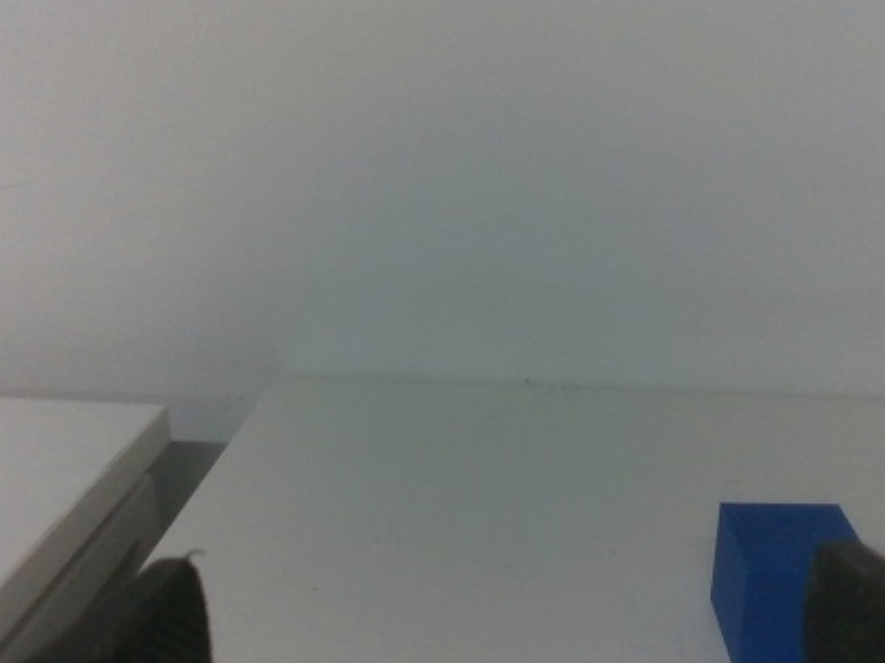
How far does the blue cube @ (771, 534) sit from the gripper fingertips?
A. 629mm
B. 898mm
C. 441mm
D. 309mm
D. 309mm
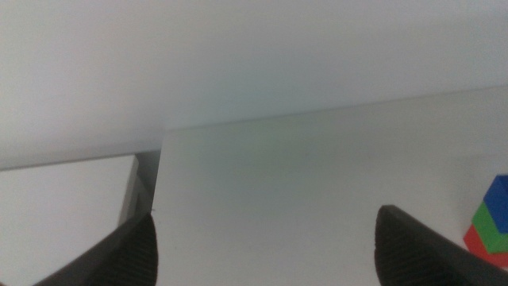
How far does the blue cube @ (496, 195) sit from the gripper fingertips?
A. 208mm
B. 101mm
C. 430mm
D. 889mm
C. 430mm
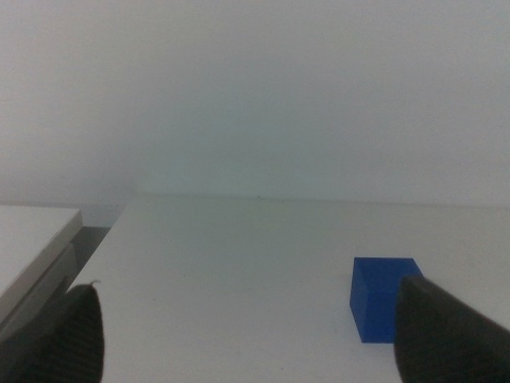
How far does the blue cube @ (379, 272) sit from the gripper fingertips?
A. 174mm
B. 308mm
B. 308mm
